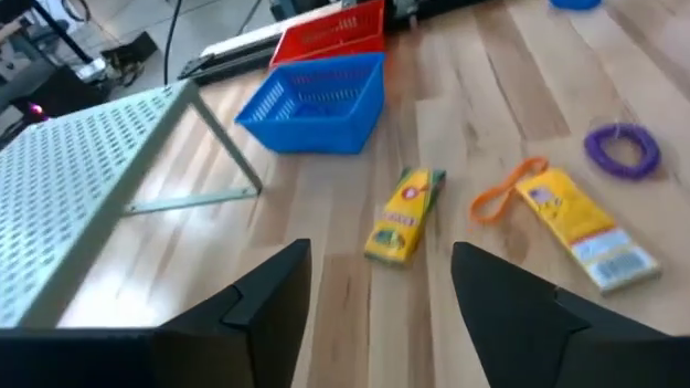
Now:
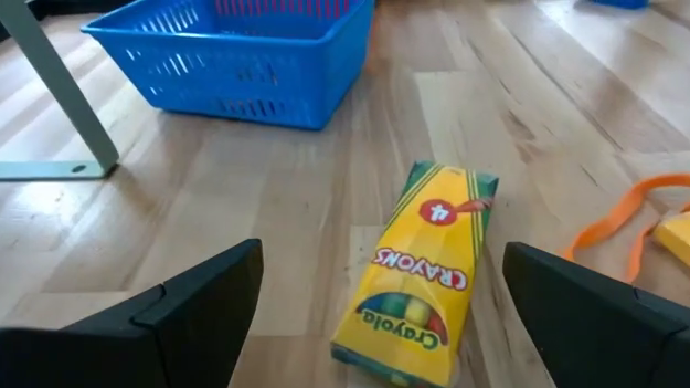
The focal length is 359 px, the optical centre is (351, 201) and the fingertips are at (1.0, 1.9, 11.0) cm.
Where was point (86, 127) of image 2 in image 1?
[244, 172]
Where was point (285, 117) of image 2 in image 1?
[338, 149]
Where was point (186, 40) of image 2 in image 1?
[282, 123]
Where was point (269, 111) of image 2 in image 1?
[333, 147]
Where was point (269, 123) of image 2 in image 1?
[331, 151]
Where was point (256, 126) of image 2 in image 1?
[325, 154]
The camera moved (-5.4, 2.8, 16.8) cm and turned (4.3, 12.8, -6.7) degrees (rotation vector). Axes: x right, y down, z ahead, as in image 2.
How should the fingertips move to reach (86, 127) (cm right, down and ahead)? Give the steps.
Match in image 1: (244, 172)
Lens distortion: small
With the camera's turn undone = (244, 172) rotated by (-4.3, -12.8, 6.7) degrees = (153, 179)
Shift in x = 153 - 86 = 67 px
Pixels from centre = 153 - 351 = -198 px
Depth = (focal length * move right - pixels from centre * move ahead) / shift = (359 * (-5.4) - (-198) * 16.8) / 67 = (-1938.6 - (-3326.4)) / 67 = 1387.8 / 67 = 20.7 cm
Right of the camera ≈ -15.5 cm
Down from the camera ≈ -4.3 cm
From the fingertips = (right, down, depth) - fingertips = (-15.5, -4.3, 20.7) - (1.0, 1.9, 11.0) = (-16.5, -6.2, 9.7) cm
Between the fingers? no
